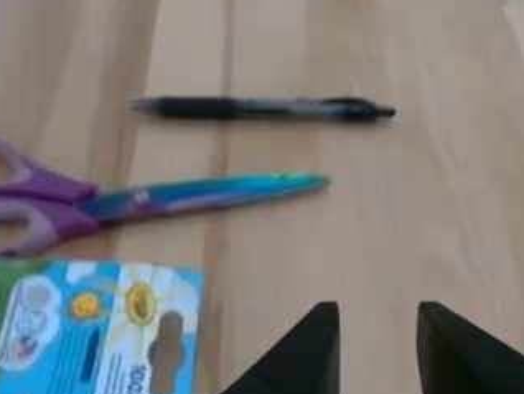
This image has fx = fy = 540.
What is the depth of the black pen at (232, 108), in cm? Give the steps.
Real span ≈ 14.2 cm
Endpoints: (132, 107), (394, 110)
Span in the image = sqrt((394 - 132)^2 + (110 - 107)^2) = 262 px
Depth = focal length * real span / span in the image = 540 * 14.2 / 262 = 29.3 cm
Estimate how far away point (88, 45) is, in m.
0.307
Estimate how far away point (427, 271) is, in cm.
25.2
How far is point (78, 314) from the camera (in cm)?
19.2
